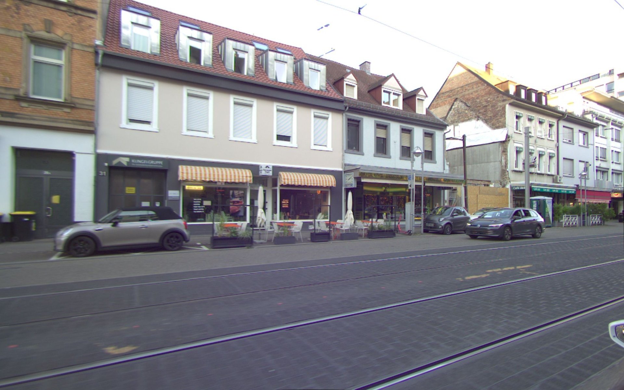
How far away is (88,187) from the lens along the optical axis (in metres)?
13.0

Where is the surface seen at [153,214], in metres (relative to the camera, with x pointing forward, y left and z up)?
(11.67, 5.86, -0.58)

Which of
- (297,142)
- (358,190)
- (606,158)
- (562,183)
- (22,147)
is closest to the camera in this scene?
(22,147)

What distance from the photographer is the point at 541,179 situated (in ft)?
92.2

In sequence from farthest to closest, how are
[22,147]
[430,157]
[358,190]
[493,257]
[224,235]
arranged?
1. [430,157]
2. [358,190]
3. [22,147]
4. [224,235]
5. [493,257]

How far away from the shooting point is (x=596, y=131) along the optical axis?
3941cm

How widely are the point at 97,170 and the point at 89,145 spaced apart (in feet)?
3.20

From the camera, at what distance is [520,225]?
596 inches

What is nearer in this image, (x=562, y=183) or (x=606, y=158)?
(x=562, y=183)

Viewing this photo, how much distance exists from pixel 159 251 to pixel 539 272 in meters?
10.3

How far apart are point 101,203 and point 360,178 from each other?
12.4 meters

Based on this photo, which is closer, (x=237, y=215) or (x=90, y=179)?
(x=90, y=179)

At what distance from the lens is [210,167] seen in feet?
49.8

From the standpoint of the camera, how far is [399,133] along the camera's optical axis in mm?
22197

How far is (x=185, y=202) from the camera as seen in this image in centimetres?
1989

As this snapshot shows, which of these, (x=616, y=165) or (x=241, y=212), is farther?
(x=616, y=165)

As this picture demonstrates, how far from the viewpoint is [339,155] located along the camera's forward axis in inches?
759

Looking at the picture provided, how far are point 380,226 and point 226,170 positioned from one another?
25.9 feet

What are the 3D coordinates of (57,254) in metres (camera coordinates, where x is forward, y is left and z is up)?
(9.54, 7.67, -1.65)

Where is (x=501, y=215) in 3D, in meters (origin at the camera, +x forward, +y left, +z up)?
(14.76, -8.65, -0.82)

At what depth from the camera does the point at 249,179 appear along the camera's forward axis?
15.9m

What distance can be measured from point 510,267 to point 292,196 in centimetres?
1812

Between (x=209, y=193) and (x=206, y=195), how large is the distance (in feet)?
0.82
